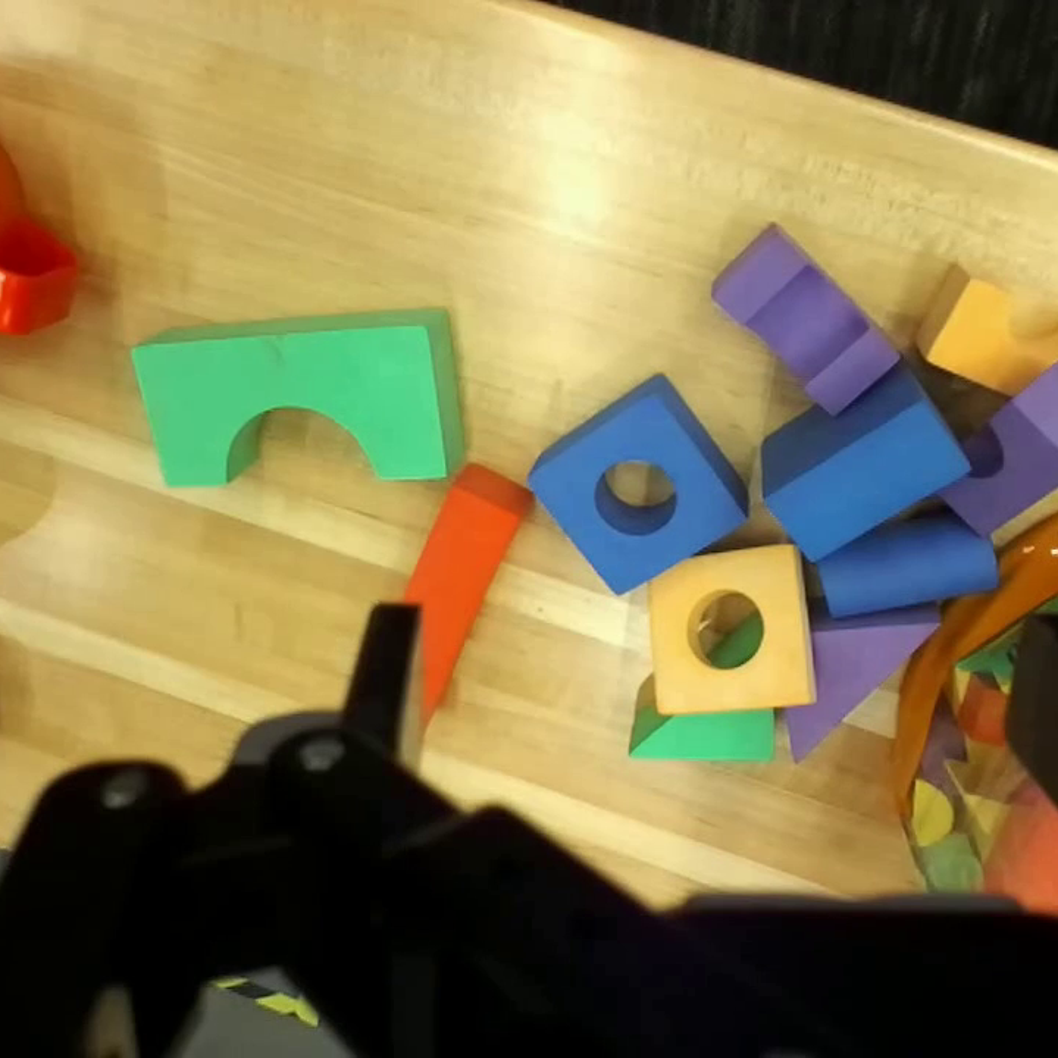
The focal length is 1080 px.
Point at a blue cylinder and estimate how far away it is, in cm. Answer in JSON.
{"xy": [905, 566], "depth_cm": 48.8}
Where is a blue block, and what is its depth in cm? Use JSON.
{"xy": [863, 448], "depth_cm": 43.6}
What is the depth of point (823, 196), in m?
0.47
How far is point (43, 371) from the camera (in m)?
0.57
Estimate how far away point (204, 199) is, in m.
0.52
